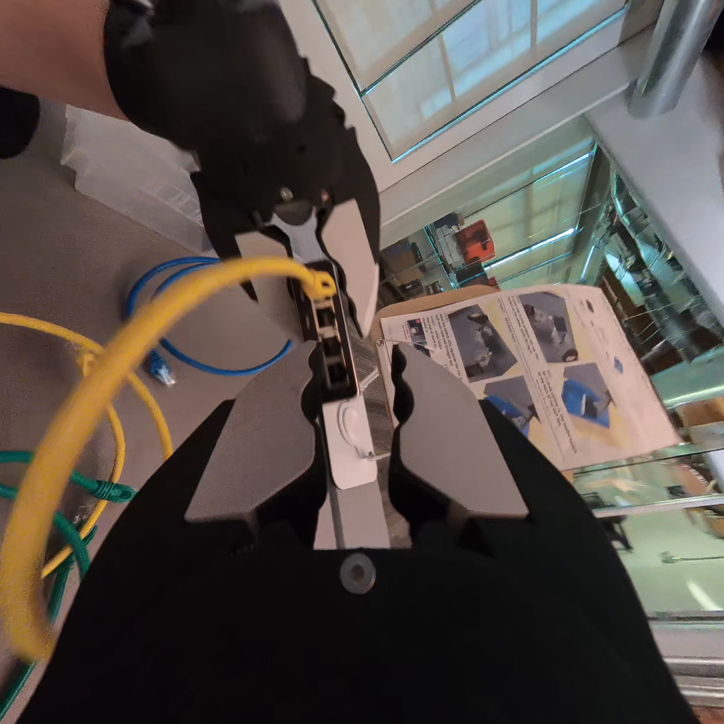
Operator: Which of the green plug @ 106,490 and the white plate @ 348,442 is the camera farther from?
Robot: The white plate.
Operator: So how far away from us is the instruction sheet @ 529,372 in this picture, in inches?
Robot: Roughly 18.1 in.
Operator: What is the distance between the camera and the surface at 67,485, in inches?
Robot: Roughly 8.7 in.
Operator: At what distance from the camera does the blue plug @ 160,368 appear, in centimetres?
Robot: Roughly 29.2 cm.
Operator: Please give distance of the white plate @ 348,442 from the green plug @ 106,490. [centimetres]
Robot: Roughly 38.3 cm.
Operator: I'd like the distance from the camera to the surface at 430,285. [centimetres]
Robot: Roughly 469.4 cm.
